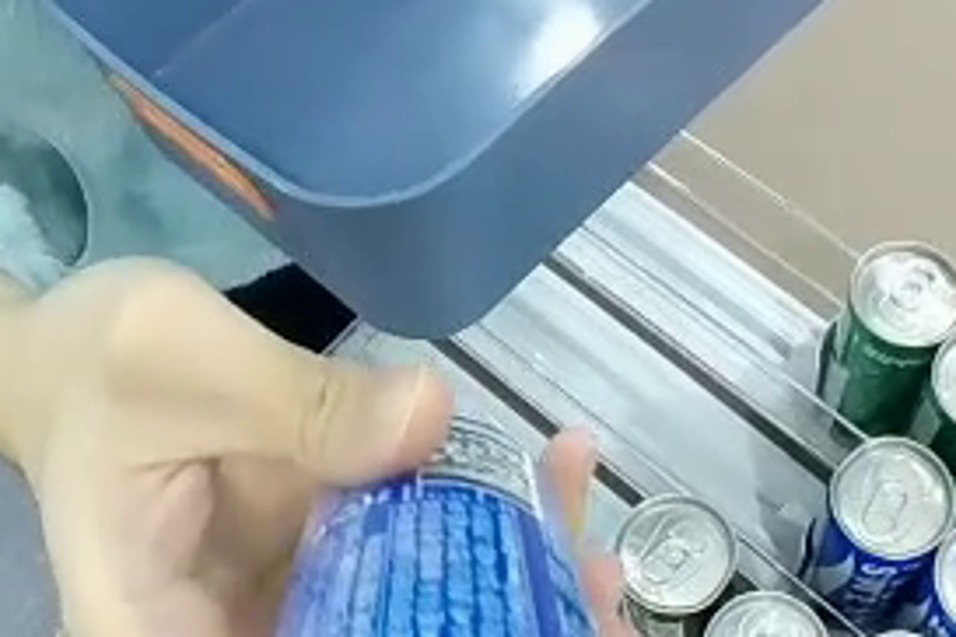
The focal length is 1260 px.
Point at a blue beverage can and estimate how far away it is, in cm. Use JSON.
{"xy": [891, 505], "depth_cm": 48.6}
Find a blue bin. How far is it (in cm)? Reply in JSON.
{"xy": [418, 1], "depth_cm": 47.8}
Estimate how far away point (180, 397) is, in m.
0.225
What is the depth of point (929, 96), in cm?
70.2
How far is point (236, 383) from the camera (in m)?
0.220
